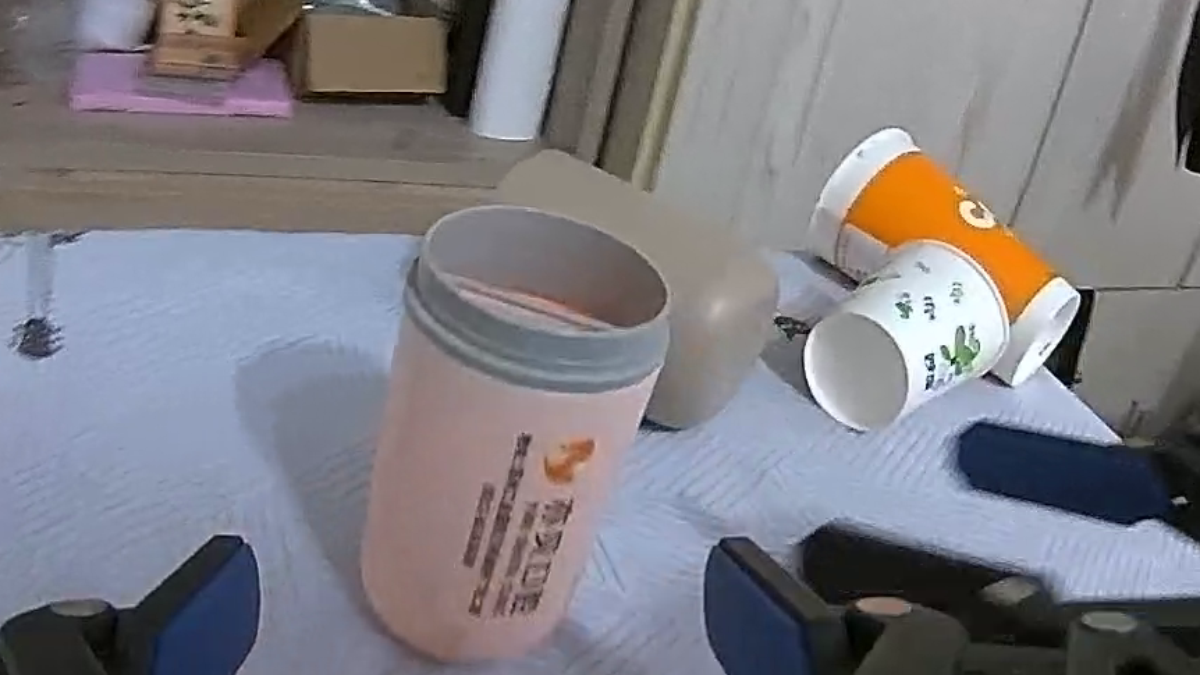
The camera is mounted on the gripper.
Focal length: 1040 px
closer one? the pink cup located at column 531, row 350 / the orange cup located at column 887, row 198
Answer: pink cup
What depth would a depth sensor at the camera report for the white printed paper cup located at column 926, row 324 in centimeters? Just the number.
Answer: 39.9
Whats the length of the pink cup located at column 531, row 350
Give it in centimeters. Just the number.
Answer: 11.8
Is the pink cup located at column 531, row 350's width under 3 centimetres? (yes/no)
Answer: No
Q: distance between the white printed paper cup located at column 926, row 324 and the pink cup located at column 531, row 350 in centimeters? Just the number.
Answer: 25.3
